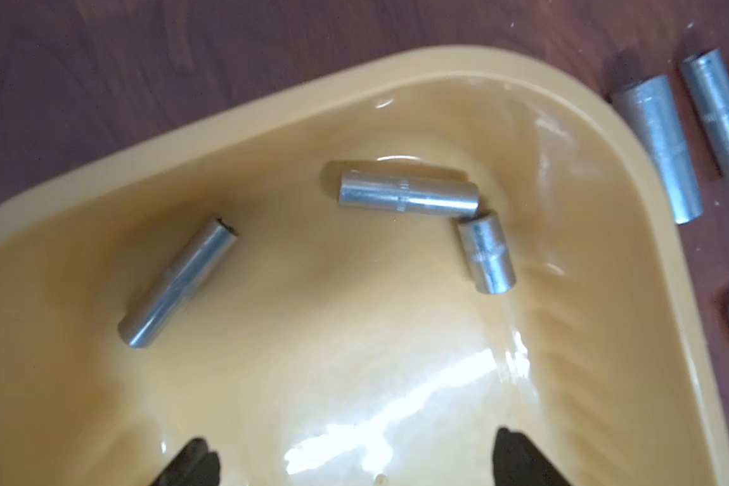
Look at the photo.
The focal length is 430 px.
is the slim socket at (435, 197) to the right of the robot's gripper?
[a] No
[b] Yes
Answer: b
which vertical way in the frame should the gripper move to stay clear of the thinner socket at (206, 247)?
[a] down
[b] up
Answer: a
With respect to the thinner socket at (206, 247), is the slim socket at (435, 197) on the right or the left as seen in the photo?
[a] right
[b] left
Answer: a
